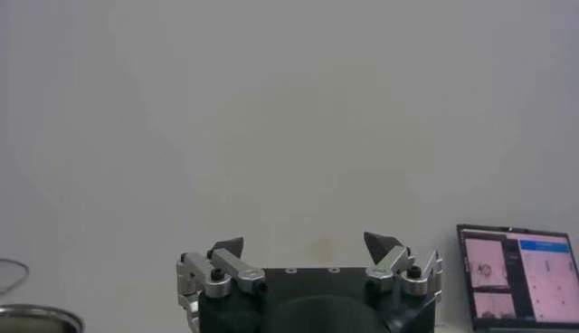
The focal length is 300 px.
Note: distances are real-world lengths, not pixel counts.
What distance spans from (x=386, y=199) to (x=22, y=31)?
3.052 ft

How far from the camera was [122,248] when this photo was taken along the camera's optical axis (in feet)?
2.199

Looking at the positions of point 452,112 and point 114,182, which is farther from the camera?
point 452,112

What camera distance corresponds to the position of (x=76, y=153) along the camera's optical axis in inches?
26.45

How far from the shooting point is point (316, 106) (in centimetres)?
75.7

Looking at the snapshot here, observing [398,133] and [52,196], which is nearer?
[52,196]

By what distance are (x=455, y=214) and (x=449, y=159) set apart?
147 millimetres

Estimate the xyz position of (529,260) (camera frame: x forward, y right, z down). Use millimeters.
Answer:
(782, 623, 237)

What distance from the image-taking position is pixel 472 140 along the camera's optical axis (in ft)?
2.715

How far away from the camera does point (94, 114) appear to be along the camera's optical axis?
0.682 metres

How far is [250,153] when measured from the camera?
72.5 centimetres

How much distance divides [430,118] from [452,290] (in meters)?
0.458

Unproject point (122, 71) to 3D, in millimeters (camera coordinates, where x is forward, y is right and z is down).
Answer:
(691, -395, -229)

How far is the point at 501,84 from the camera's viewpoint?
854mm

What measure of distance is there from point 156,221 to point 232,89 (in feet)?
1.177

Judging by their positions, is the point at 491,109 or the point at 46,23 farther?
the point at 491,109

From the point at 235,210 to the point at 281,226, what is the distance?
0.118 m

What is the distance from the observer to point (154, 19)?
700 millimetres

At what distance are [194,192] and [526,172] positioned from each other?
2.982 ft

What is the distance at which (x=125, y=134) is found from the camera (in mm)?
690

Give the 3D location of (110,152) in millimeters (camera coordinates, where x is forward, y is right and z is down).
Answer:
(684, -418, -40)
